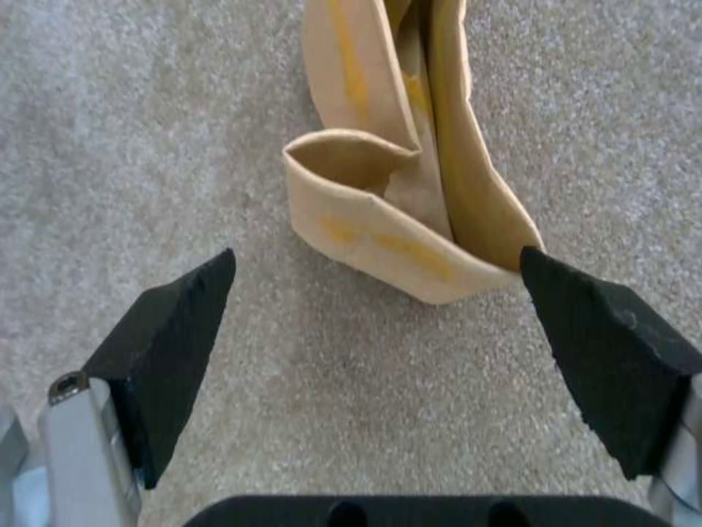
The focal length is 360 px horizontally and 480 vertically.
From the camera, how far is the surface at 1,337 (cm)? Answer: In this image, the depth of the surface at 1,337 is roughly 25.3 centimeters.
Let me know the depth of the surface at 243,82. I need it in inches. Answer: The depth of the surface at 243,82 is 9.3 inches.
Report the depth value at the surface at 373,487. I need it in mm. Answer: In this image, the depth of the surface at 373,487 is roughly 194 millimeters.
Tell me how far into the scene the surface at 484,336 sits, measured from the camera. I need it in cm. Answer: The range from the camera to the surface at 484,336 is 19.3 centimeters.
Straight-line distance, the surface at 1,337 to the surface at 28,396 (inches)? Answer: The surface at 1,337 and the surface at 28,396 are 1.6 inches apart.
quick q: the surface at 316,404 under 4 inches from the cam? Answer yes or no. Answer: No.
